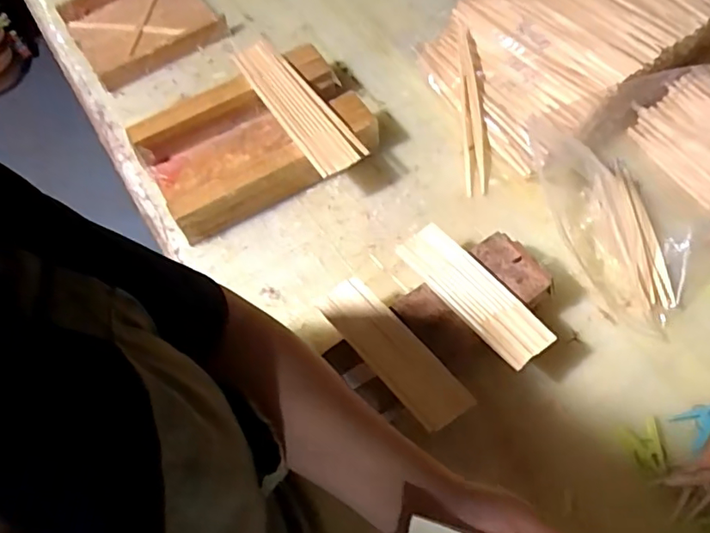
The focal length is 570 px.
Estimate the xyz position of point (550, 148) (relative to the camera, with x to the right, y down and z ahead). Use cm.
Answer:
(24.1, -14.6, 69.7)

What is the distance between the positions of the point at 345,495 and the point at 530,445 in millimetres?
240

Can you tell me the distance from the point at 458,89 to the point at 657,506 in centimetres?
53.8

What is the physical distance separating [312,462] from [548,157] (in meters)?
0.492

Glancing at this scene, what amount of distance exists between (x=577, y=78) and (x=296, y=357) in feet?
1.699

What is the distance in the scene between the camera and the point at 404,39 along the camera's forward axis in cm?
84.0

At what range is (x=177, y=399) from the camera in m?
0.270

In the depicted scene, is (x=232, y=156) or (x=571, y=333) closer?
(x=571, y=333)

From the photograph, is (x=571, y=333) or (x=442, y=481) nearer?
(x=442, y=481)

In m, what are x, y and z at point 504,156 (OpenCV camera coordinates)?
(0.189, -0.139, 0.715)

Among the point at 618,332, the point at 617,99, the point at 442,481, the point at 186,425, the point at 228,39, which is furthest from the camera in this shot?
the point at 228,39

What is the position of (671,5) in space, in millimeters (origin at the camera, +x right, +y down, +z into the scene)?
(402, -331, 717)

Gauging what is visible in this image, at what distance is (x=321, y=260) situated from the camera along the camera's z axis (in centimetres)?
67.7

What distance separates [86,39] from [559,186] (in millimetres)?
751

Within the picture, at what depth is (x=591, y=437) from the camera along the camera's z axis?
0.558 meters

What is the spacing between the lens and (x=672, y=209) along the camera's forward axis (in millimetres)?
637

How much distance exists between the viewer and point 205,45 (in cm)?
85.0

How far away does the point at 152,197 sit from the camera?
2.548 ft

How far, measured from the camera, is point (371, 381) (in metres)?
0.549

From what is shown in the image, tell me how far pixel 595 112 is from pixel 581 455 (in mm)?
398

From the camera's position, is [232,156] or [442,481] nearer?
[442,481]

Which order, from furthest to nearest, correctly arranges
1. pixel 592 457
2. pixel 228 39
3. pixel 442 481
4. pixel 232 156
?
pixel 228 39, pixel 232 156, pixel 592 457, pixel 442 481

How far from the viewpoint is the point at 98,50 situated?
89.7 centimetres
